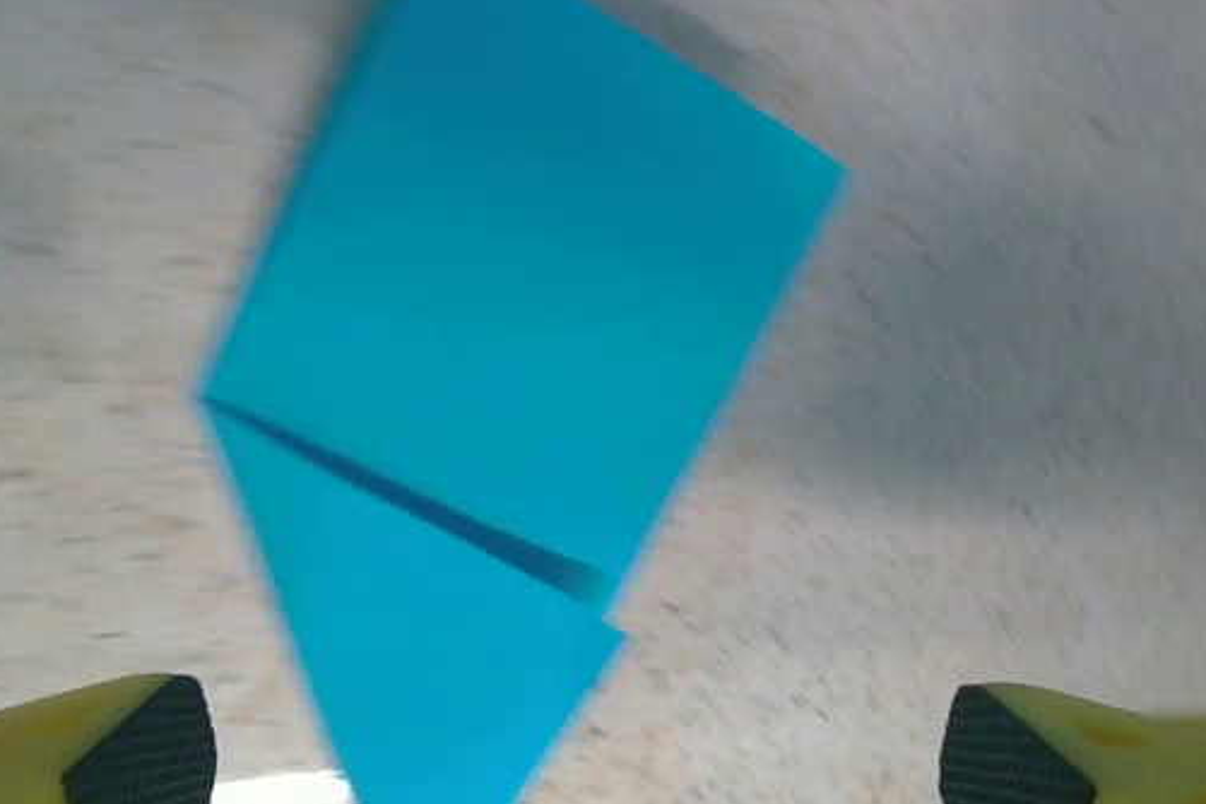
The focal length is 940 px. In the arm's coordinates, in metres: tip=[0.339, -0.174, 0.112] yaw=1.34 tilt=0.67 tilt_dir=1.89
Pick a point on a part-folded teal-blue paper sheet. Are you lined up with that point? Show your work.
Part-folded teal-blue paper sheet: pixel (545, 234)
Spot straight below the gripper: (290, 502)
Gap right in the picture ≈ 0.046 m
Gap up in the picture ≈ 0.049 m
Picture right, in the arm's axes = (cos(yaw), sin(yaw)) = (cos(1.34), sin(1.34)) = (0.229, 0.973)
Picture up, in the arm's axes = (-sin(yaw), cos(yaw)) = (-0.973, 0.229)
Move = gap right × picture right + gap up × picture up = 0.046 × (0.229, 0.973) + 0.049 × (-0.973, 0.229) = (-0.037, 0.056) m
New position = tip + move = (0.339, -0.174) + (-0.037, 0.056) = (0.302, -0.118) m
Length of the move = √((-0.037)² + 0.056²) = 0.067 m
Lined up (within 0.02 m)? 0.067 ≥ 0.02, so no
